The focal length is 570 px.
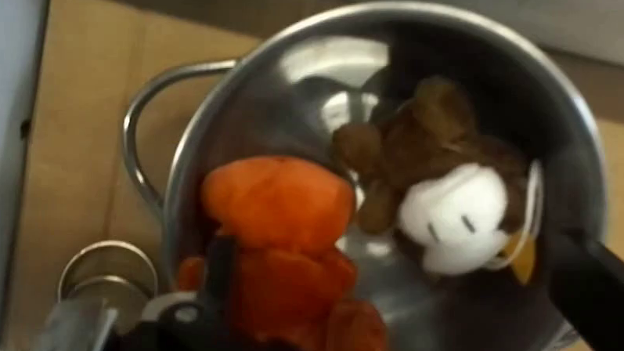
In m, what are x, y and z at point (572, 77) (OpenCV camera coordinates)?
(0.095, -0.036, 0.213)

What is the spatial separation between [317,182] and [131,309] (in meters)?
0.092

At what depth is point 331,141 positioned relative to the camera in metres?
0.191

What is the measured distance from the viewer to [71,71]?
0.192m

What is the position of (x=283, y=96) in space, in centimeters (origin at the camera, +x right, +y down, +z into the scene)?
(-0.9, -2.5, 18.3)

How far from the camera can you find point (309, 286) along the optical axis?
0.156 metres

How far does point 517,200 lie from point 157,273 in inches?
4.96

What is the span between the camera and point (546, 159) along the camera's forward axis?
0.591ft

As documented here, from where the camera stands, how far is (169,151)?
20.1cm

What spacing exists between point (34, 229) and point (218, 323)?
0.120 m

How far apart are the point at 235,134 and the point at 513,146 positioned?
0.289 feet

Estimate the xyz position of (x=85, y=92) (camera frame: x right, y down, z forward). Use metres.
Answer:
(-0.076, -0.028, 0.193)

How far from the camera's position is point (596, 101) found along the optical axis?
0.215 meters

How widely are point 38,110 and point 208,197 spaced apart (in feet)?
0.230

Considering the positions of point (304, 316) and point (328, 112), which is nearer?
point (304, 316)

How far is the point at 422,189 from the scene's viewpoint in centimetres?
17.8

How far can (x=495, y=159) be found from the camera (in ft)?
0.590

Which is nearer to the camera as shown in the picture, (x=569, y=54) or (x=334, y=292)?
(x=334, y=292)

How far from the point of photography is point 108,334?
102 millimetres

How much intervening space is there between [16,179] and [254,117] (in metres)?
0.087

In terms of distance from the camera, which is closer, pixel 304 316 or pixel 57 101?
pixel 304 316
